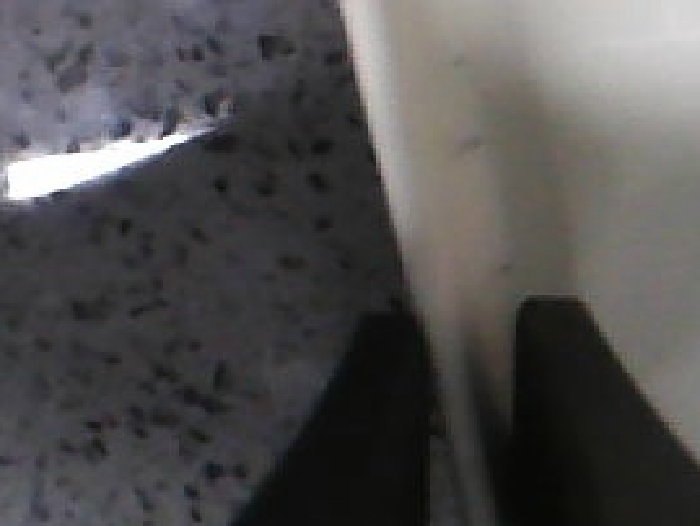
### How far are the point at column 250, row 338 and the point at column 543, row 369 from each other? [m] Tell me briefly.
About 0.036 meters, straight-line.

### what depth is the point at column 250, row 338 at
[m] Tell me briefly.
Looks like 0.129 meters.

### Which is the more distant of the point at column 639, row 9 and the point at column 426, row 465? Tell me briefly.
Probably the point at column 639, row 9.

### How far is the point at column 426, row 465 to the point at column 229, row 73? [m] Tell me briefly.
Around 0.046 meters, point to point.

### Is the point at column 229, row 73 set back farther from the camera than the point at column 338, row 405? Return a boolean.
true

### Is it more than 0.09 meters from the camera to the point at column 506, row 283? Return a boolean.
true

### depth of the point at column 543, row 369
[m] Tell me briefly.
Depth: 0.103 meters.

